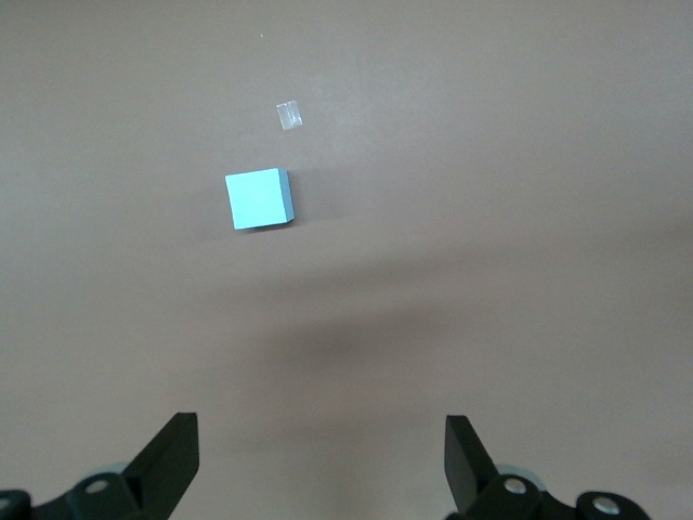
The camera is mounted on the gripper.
The small white square located at (289, 116) sideways from the fingers: how far? Use centimeters.
Answer:
left by 6.1
Distance of the blue block located at (258, 194) from the gripper fingertips? Use centimeters.
Answer:
34.1
Advance the TCP 17 centimetres along its approach direction: would it remain short of the small white square located at (289, 116)? (Y/N)
Answer:
Y
Which vertical way does the arm shift, in its camera's picture, to aim straight at the small white square located at (289, 116)?
Answer:
up
